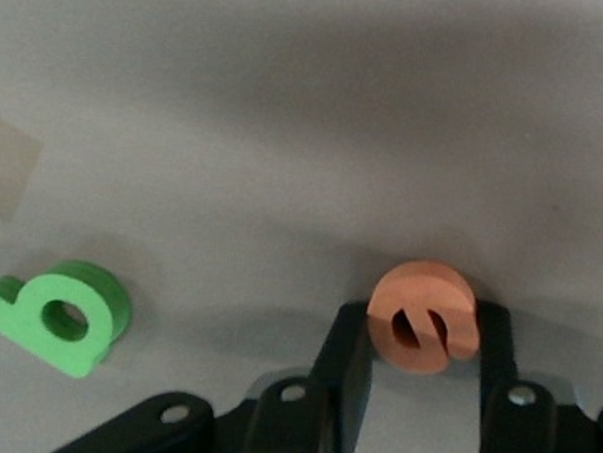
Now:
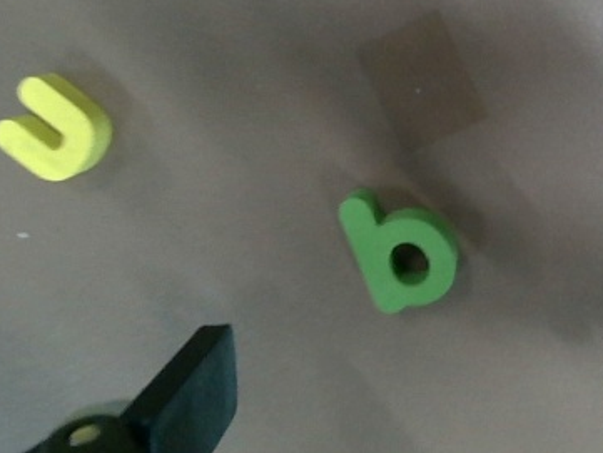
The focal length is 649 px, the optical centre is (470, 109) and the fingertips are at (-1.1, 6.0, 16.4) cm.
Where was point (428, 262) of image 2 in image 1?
[78, 309]
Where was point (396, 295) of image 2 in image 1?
[76, 354]
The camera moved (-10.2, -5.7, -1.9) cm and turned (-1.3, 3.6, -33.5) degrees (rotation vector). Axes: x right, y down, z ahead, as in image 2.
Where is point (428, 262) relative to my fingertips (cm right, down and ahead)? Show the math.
In image 1: (78, 309)
Lens distortion: small
Without the rotation = (78, 309) rotated by (1.3, -3.6, 33.5) degrees = (-21, 31)
Shift in x = -21 - 428 = -449 px
Pixels from centre = -21 - 470 = -491 px
Depth = (focal length * move right - pixels from centre * move ahead) / shift = (649 * (-10.2) - (-491) * (-1.9)) / (-449) = (-6619.8 - 932.9) / (-449) = -7552.7 / (-449) = 16.8 cm
Right of the camera = (x - centre x) * depth / focal length = (428 - 470) * 16.8 / 649 = -1.1 cm
Down from the camera = (y - centre y) * depth / focal length = (262 - 109) * 16.8 / 649 = 4.0 cm
From the fingertips = (right, down, depth) - fingertips = (-1.1, 4.0, 16.8) - (-1.1, 6.0, 16.4) = (0.0, -2.0, 0.4) cm
Between the fingers? no
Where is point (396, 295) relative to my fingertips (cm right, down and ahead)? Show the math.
In image 1: (76, 354)
Lens distortion: small
Without the rotation = (76, 354) rotated by (1.3, -3.6, 33.5) degrees = (-49, 69)
Shift in x = -49 - 396 = -445 px
Pixels from centre = -49 - 470 = -519 px
Depth = (focal length * move right - pixels from centre * move ahead) / shift = (649 * (-10.2) - (-519) * (-1.9)) / (-445) = (-6619.8 - 986.1) / (-445) = -7605.9 / (-445) = 17.1 cm
Right of the camera = (x - centre x) * depth / focal length = (396 - 470) * 17.1 / 649 = -1.9 cm
Down from the camera = (y - centre y) * depth / focal length = (295 - 109) * 17.1 / 649 = 4.9 cm
From the fingertips = (right, down, depth) - fingertips = (-1.9, 4.9, 17.1) - (-1.1, 6.0, 16.4) = (-0.8, -1.1, 0.7) cm
Between the fingers? maybe
